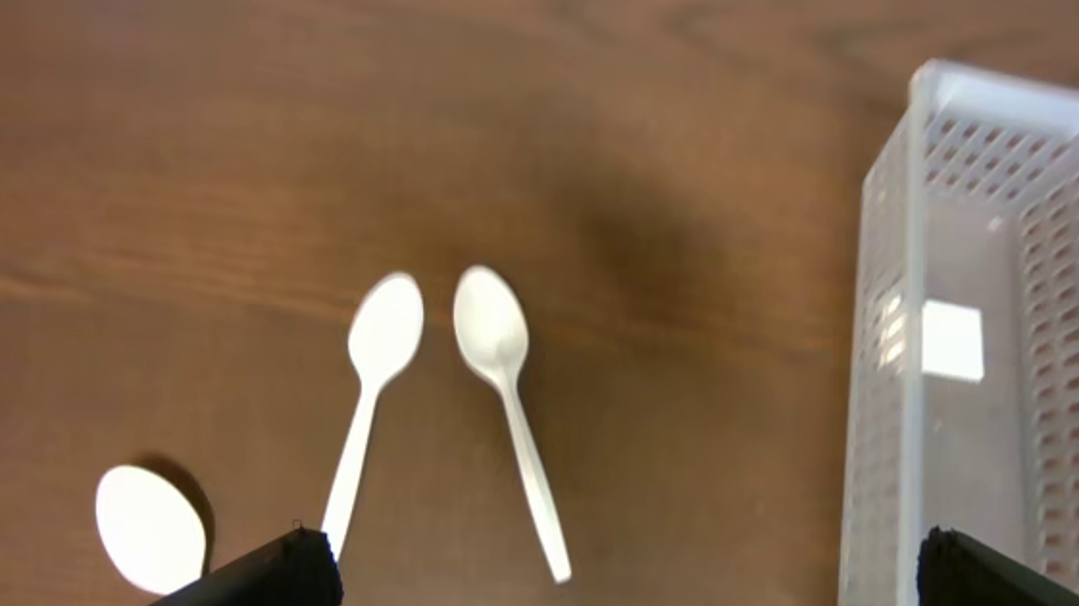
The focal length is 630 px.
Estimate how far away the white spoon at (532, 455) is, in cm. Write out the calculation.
Physical span ≈ 17.4 cm
Edge pixels: (470, 268), (570, 569)
Apparent span = sqrt((570 - 470)^2 + (569 - 268)^2) = 317 px
Distance = focal length * physical span / apparent span = 630 * 17.4 / 317 = 34.6 cm
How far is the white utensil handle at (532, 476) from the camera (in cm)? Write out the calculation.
Physical span ≈ 10.6 cm
Edge pixels: (505, 385), (564, 582)
Apparent span = sqrt((564 - 505)^2 + (582 - 385)^2) = 206 px
Distance = focal length * physical span / apparent span = 630 * 10.6 / 206 = 32.4 cm
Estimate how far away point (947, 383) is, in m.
0.368
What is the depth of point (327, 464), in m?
0.319
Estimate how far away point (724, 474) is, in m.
0.339
